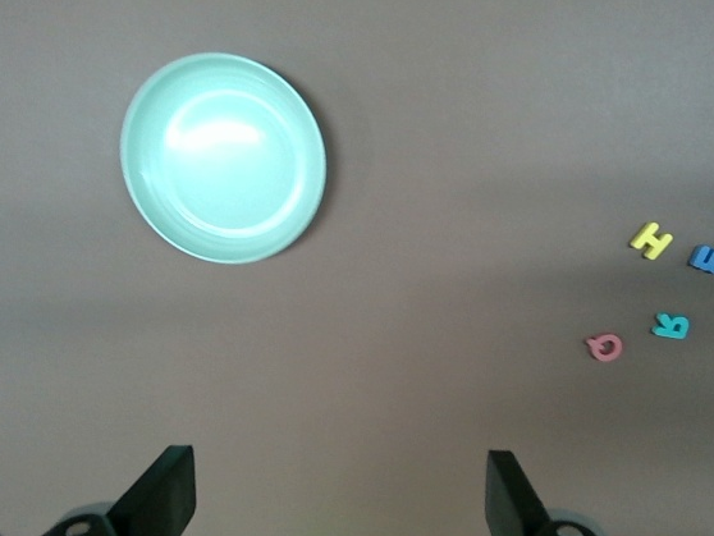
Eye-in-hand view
If you measured straight from point (292,435) to point (532,425) with a ruler, what would you get? [cm] Answer: approx. 28.8 cm
Which of these is closer to the viewer: point (62,388) or point (630,168)? Answer: point (630,168)
Say the depth of point (192,361). [cm] Answer: approx. 57.3 cm
Please estimate how far point (62,388) lies from point (77,462). [cm] Answer: approx. 10.2 cm
What's the depth to point (436,335)? [cm] Answer: approx. 55.3 cm
